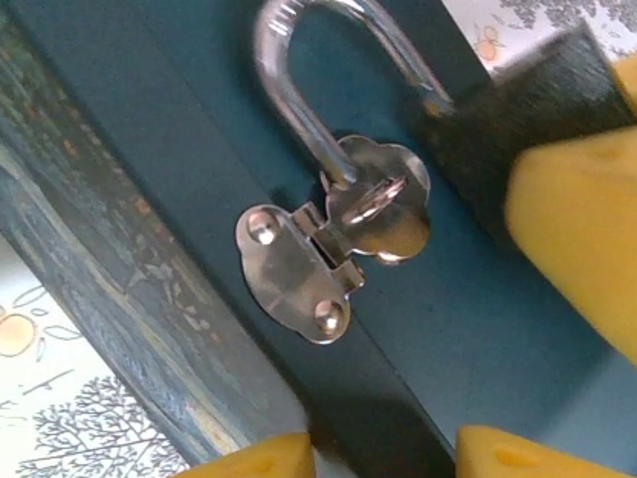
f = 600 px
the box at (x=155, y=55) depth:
8.4 centimeters.
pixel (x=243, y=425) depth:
11.4 centimeters.
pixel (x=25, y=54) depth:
8.3 centimeters.
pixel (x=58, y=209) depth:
12.1 centimeters.
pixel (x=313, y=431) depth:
8.9 centimeters.
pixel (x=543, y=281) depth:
11.8 centimeters.
